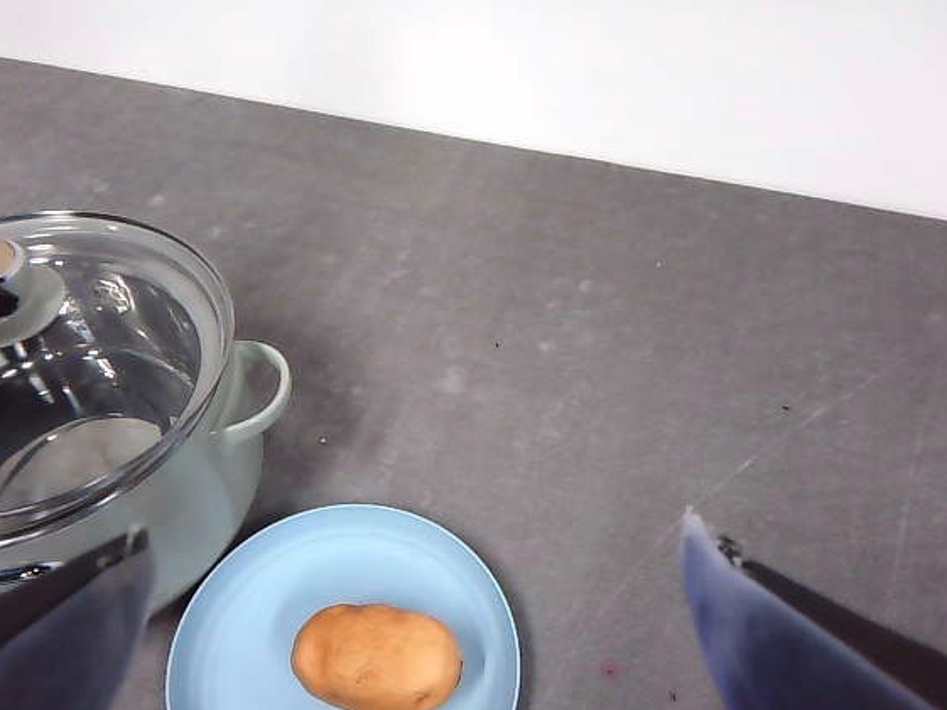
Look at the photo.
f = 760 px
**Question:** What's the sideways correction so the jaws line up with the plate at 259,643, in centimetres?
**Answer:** 9.9 to the left

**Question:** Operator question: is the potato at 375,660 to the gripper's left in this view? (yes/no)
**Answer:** yes

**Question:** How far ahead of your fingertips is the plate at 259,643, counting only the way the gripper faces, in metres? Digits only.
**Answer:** 0.262

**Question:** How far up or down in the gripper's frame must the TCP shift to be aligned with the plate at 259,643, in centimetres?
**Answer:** 23.1 down

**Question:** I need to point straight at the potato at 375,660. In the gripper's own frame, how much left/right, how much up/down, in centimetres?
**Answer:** 2.5 to the left and 20.1 down

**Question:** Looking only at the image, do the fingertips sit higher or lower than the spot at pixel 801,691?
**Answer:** higher

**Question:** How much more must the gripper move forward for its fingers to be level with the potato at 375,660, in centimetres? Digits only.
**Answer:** 21.1

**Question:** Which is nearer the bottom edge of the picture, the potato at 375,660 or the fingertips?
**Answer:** the potato at 375,660

